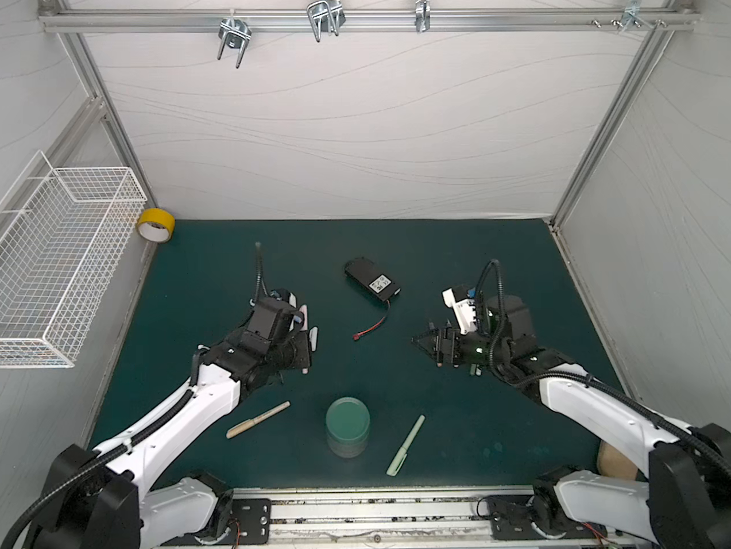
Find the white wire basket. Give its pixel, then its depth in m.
(31, 285), 0.698 m
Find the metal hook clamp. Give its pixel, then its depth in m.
(326, 14), 0.786 m
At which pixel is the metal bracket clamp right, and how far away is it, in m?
(633, 13), 0.783 m
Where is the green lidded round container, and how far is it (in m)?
(347, 419), 0.768 m
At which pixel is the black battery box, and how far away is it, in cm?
(360, 268), 110.6 cm
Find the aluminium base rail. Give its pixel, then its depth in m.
(299, 517), 0.763 m
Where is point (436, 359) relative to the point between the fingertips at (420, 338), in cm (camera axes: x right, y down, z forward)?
1.4, 2.1, -8.4
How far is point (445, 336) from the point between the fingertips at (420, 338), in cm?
9.0
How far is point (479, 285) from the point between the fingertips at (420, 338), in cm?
17.3
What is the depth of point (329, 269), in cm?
112.0
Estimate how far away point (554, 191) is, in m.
1.20
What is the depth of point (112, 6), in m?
0.82
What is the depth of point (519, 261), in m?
1.16
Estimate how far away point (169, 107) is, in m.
0.99
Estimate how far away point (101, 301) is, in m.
0.67
